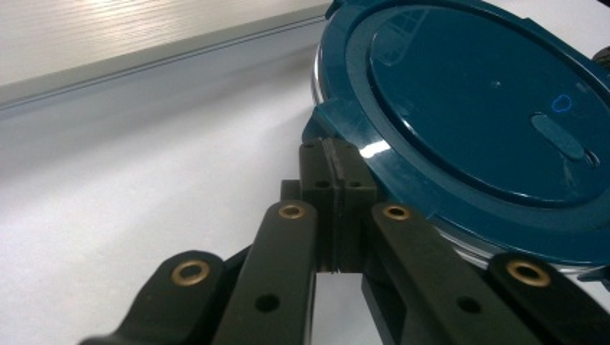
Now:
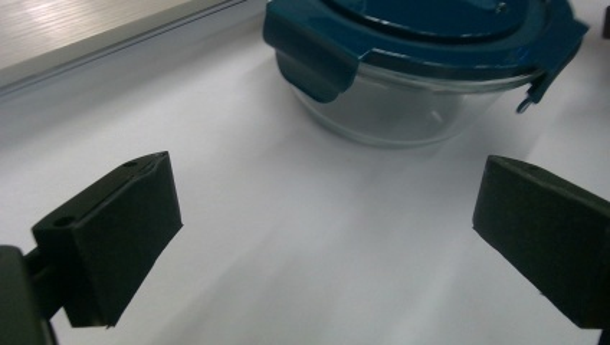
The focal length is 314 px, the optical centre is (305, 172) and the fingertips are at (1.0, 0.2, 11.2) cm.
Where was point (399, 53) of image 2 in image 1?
[468, 228]
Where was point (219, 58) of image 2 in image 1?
[246, 102]
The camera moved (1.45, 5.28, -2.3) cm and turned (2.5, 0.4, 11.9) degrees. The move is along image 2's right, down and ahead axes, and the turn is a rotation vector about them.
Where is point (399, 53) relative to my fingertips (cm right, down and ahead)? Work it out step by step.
In image 1: (468, 228)
Lens distortion: small
Without the rotation = (468, 228) rotated by (-2.5, -0.4, -11.9) degrees = (476, 207)
Parallax in y = 207 − 53 = 154 px
Pixels from centre = 207 − 172 = 35 px
Depth = (focal length × move down − pixels from centre × move ahead) / parallax = (314 × 5.28 − 35 × (-2.3)) / 154 = (1657.92 − (-80.5)) / 154 = 1738.42 / 154 = 11.3 cm
Right of the camera = (x − centre x) × depth / focal length = (399 − 305) × 11.3 / 314 = 3.4 cm
Down from the camera = (y − centre y) × depth / focal length = (53 − 172) × 11.3 / 314 = -4.3 cm
Offset = (right, down, depth) − fingertips = (3.4, -4.3, 11.3) − (1.0, 0.2, 11.2) = (2.4, -4.5, 0.1) cm
Is that point where the fingertips would close? no
